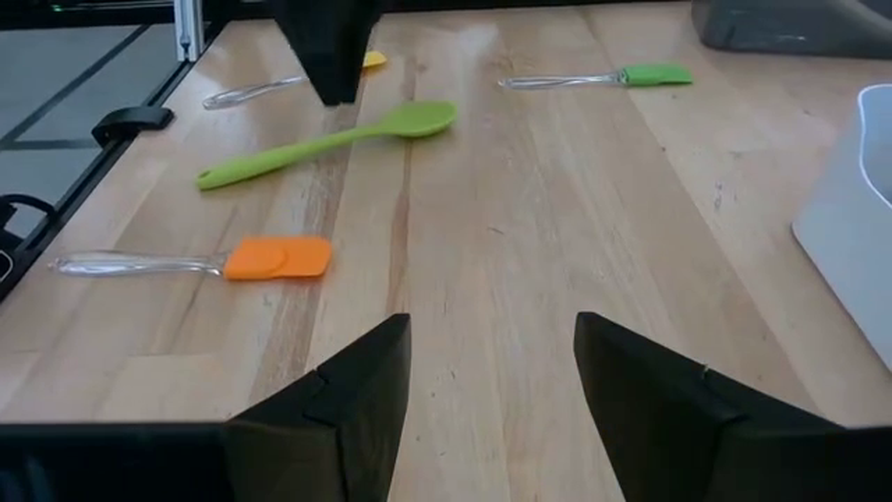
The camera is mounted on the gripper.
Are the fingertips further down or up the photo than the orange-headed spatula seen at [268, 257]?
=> Down
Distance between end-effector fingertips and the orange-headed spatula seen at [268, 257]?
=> 19.5 cm
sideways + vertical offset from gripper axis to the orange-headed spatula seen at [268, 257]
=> Left 11.7 cm; down 3.8 cm
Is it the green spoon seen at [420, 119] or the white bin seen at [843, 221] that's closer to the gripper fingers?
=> The white bin
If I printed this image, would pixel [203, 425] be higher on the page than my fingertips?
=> No
